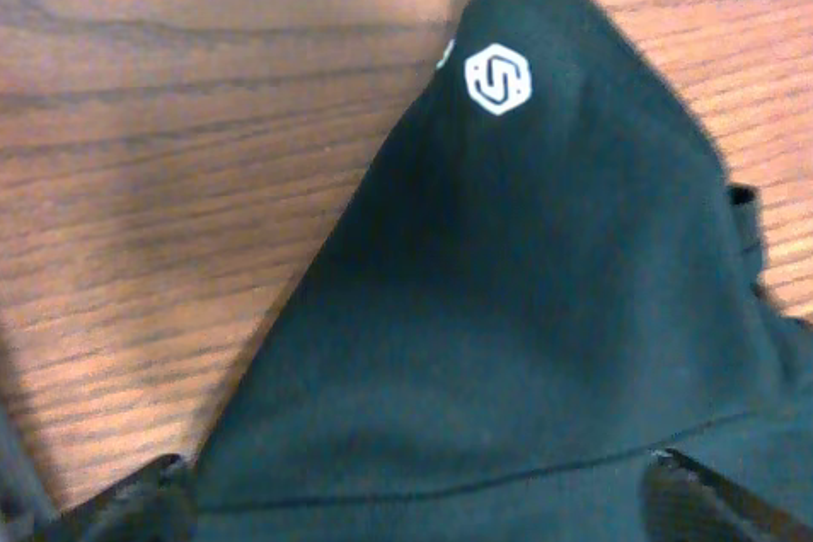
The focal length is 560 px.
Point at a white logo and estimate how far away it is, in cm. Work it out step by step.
Pixel: (496, 69)
Opposite edges: (484, 50), (513, 108)
Span in pixels = sqrt((513 - 484)**2 + (108 - 50)**2) = 65 px
Actual span ~ 1.8 cm
Depth = focal length * actual span / span in pixels = 560 * 1.8 / 65 = 15.5 cm
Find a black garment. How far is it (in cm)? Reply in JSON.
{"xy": [527, 334], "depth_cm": 15.9}
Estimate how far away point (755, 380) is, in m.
0.152
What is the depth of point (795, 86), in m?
0.186
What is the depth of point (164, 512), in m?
0.084
